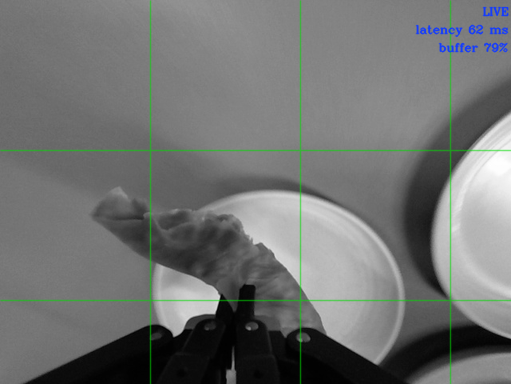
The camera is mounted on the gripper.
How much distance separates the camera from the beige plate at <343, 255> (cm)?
23.9 centimetres
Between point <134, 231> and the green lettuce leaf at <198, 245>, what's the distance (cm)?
2.9 centimetres
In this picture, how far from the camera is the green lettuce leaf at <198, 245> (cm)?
14.6 centimetres
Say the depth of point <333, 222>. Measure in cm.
22.5 centimetres
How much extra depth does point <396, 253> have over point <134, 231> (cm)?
10.8 centimetres
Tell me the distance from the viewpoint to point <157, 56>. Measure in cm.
22.0 centimetres
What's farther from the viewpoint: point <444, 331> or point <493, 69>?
point <444, 331>
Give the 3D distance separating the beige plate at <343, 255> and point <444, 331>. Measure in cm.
12.1 centimetres
